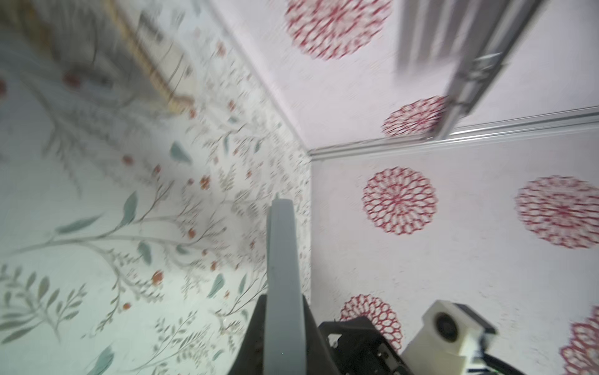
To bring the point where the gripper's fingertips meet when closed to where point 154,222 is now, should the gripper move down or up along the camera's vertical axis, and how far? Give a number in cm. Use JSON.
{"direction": "up", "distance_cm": 1.9}

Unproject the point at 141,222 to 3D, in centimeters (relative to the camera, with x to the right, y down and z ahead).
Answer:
(-12.4, 2.9, 18.2)

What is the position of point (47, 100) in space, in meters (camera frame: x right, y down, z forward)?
(-0.151, -0.051, 0.133)

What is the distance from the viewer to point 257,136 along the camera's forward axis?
0.372 metres

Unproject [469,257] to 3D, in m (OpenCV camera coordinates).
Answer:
(0.507, 0.184, 0.573)

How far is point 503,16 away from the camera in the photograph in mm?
255

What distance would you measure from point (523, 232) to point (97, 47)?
2.869 ft

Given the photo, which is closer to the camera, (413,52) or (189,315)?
(189,315)

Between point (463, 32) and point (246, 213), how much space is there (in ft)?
1.601

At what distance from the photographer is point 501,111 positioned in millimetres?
560

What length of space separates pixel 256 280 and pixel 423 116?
61.9cm

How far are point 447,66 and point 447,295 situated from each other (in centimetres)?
54.2

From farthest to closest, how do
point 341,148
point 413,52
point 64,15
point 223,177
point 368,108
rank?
point 341,148 → point 368,108 → point 413,52 → point 223,177 → point 64,15

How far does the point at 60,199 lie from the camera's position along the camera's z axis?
13.7cm

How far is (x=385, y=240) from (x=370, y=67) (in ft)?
1.546

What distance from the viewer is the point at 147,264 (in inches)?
7.29

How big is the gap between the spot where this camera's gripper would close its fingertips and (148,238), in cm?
15.3

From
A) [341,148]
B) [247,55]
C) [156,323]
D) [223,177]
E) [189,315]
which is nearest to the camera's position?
[156,323]

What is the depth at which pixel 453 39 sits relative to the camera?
0.392 metres

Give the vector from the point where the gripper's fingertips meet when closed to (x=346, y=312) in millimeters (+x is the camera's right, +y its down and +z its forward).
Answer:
(193, 323, 562)

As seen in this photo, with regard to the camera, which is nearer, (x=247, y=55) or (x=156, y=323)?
(x=156, y=323)

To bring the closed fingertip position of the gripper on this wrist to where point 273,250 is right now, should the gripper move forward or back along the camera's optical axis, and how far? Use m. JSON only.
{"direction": "back", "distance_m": 0.017}

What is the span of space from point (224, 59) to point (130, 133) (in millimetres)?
184

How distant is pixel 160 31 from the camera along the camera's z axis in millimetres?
203

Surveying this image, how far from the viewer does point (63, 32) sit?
13.2 centimetres

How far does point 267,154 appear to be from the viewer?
0.406 meters

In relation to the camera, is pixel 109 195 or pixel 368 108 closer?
pixel 109 195
